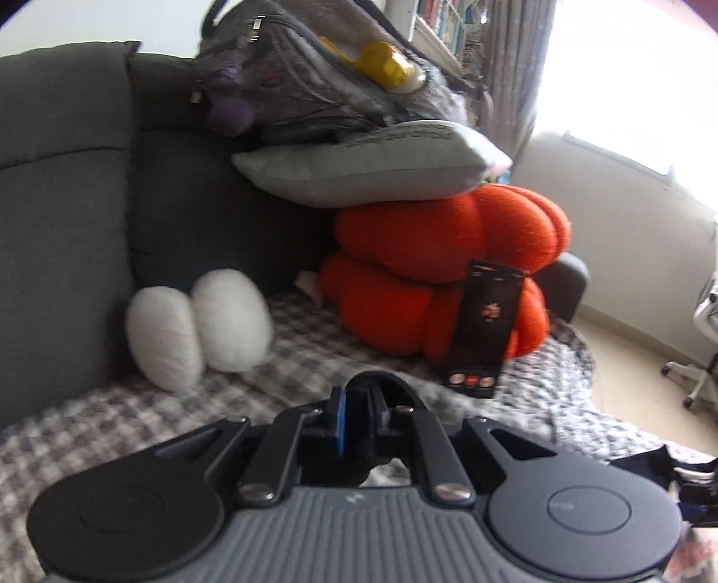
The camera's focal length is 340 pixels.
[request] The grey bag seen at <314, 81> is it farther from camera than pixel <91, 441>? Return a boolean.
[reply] true
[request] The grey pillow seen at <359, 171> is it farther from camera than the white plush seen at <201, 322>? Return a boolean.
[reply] true
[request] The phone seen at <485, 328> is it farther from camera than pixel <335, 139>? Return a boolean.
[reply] false
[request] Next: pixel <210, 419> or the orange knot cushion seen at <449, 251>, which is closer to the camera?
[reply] Pixel <210, 419> is nearer the lens.
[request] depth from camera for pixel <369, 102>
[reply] It's roughly 0.363 m from the lens.
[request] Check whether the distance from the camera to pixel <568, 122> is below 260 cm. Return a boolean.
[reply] true
